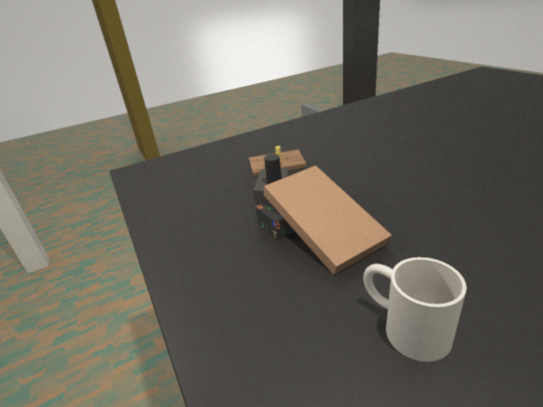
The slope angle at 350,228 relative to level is 17°.
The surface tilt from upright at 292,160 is 90°.
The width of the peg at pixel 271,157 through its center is 2.9 centimeters.
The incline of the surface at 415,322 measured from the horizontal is 90°.
